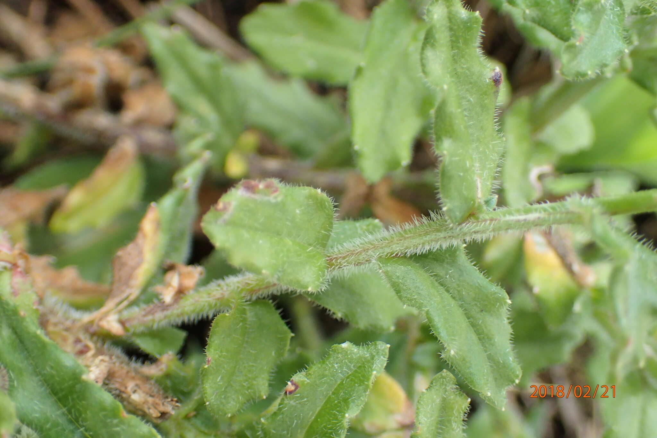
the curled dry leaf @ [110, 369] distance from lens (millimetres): 85
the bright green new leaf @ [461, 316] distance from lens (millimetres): 80
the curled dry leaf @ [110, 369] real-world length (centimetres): 1.8
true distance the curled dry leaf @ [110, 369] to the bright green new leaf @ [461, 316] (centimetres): 3.8
